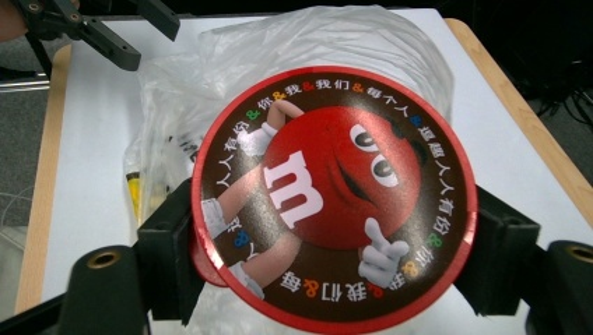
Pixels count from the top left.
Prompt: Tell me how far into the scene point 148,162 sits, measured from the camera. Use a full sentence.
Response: Point 148,162 is at a depth of 24.8 centimetres.

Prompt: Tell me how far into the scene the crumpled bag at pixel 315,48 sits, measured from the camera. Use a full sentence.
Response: The crumpled bag at pixel 315,48 is at a depth of 23.2 centimetres.

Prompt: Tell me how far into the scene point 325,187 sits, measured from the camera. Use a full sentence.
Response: Point 325,187 is at a depth of 7.4 centimetres.

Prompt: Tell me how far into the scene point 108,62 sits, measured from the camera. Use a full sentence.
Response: Point 108,62 is at a depth of 34.0 centimetres.

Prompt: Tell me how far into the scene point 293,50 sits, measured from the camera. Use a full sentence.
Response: Point 293,50 is at a depth of 22.9 centimetres.

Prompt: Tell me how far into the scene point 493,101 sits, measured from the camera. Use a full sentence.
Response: Point 493,101 is at a depth of 38.8 centimetres.

